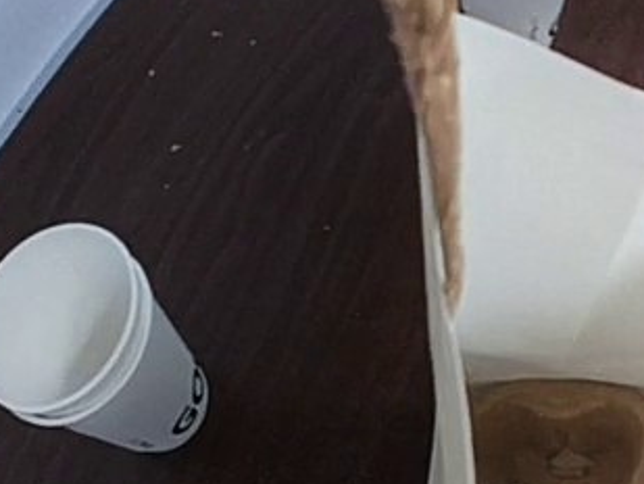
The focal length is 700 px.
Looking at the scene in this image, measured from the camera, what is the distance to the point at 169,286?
437 millimetres

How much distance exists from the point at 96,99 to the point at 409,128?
0.833ft

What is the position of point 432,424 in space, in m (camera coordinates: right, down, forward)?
(0.058, 0.096, 0.359)

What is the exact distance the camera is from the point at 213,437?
1.252 ft

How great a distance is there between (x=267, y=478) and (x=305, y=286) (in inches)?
4.52

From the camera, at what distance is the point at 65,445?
1.308ft

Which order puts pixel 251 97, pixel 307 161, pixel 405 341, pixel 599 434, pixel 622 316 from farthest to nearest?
pixel 251 97, pixel 307 161, pixel 405 341, pixel 599 434, pixel 622 316

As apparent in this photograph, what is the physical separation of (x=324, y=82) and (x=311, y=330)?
190 millimetres

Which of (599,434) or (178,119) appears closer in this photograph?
(599,434)

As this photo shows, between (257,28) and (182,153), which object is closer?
(182,153)

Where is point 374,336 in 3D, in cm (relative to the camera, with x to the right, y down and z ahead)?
(2.9, 5.3, 39.2)

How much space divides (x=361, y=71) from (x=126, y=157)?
0.18 m

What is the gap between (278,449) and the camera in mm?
370

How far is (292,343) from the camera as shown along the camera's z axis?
1.313 feet

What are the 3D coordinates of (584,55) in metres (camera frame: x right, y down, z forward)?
(0.182, -0.138, 0.468)

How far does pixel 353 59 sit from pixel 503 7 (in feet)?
0.40

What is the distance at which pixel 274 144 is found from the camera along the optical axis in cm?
47.5

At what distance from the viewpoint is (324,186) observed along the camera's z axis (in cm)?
44.9

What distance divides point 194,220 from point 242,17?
190mm

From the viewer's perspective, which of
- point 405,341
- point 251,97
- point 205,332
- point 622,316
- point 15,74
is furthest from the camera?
point 15,74

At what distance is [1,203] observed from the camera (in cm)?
50.8

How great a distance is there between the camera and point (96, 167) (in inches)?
19.74
